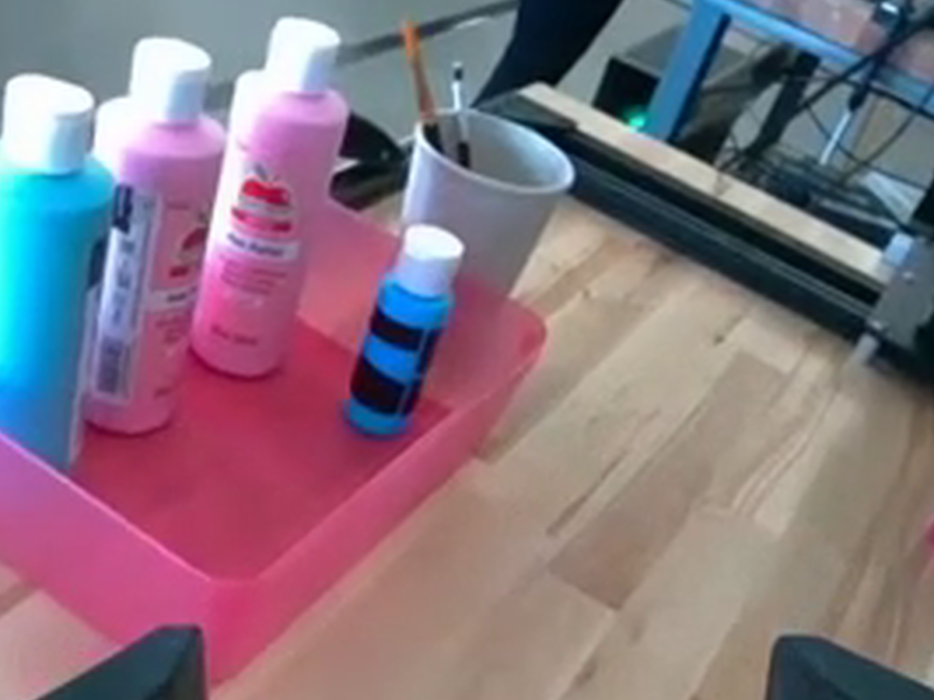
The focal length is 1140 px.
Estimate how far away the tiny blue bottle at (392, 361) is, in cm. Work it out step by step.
Real size ≈ 10.5 cm
Edges: (366, 437), (439, 229)
Apparent size = √((439 − 366)² + (437 − 229)²) = 220 px
Distance from the camera = focal length × real size / apparent size = 1140 × 10.5 / 220 = 54.4 cm
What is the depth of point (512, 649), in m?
0.466
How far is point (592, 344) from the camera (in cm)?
67.0
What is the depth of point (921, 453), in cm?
68.1
